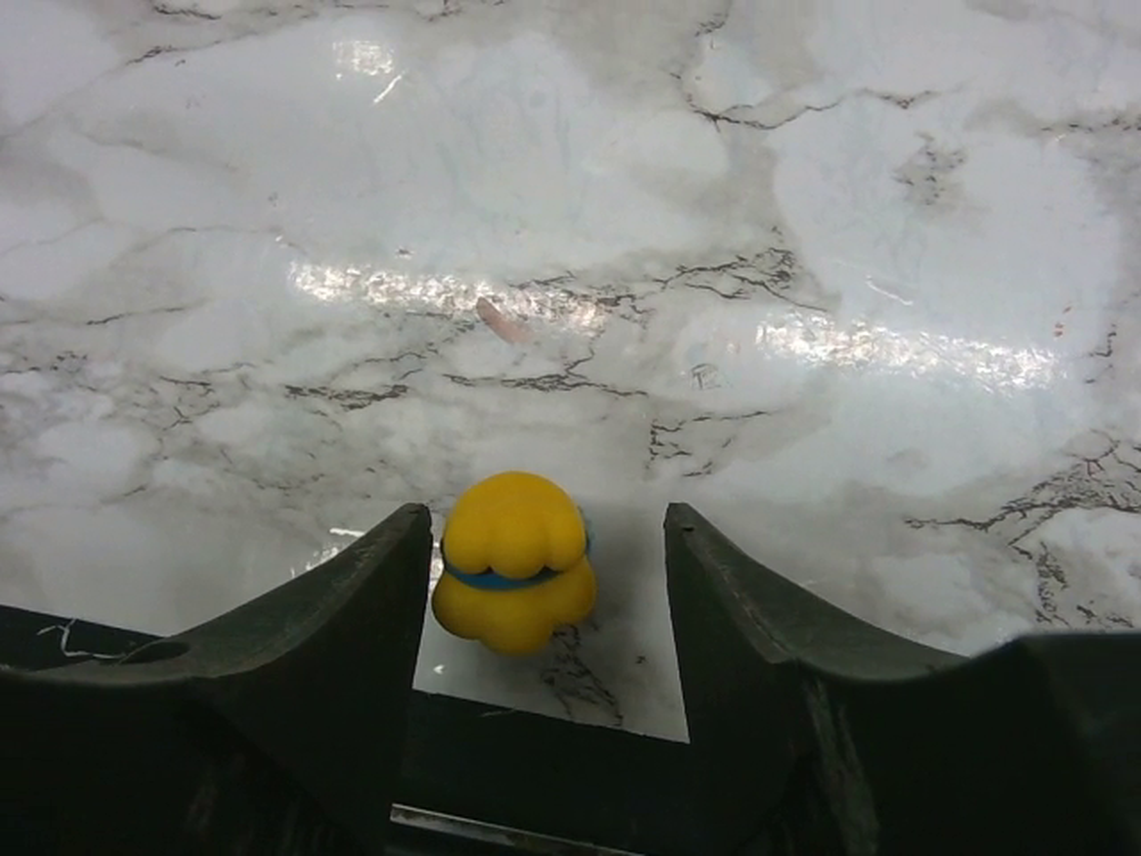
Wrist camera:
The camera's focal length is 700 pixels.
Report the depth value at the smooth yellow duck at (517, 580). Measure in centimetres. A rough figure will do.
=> 12 cm
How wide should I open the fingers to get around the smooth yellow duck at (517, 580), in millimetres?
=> 27 mm
